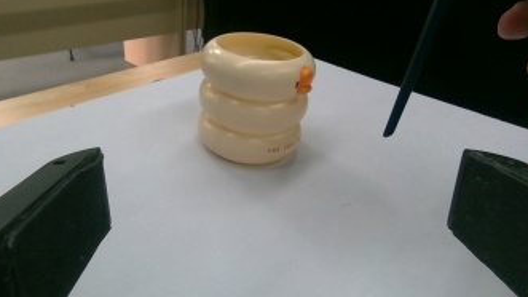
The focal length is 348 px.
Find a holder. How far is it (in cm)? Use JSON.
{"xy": [252, 97], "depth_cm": 28.5}
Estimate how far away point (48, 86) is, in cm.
202.4
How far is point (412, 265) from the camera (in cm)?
24.9
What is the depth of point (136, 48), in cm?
233.0
